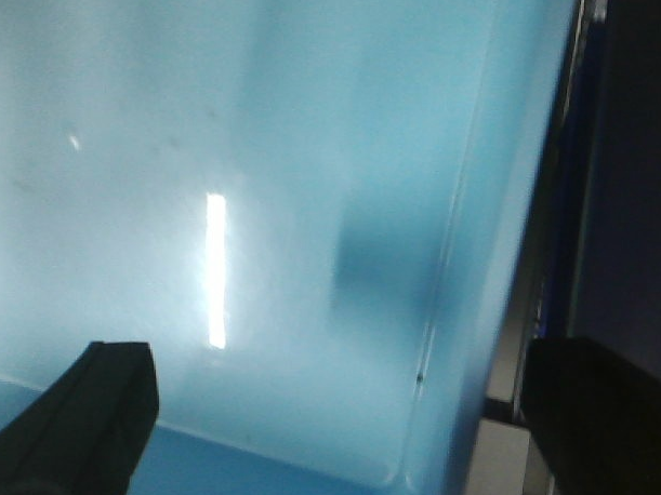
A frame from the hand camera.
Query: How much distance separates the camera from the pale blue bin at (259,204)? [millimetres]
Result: The depth is 197mm.
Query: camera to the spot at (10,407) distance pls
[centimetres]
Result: Close to 21.4cm.
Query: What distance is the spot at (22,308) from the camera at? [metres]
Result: The spot at (22,308) sits about 0.216m away.
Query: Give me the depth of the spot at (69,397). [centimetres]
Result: 9.0cm or so.
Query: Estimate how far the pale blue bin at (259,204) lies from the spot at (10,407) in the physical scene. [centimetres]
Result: roughly 12.8cm
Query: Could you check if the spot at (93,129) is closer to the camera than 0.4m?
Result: Yes.
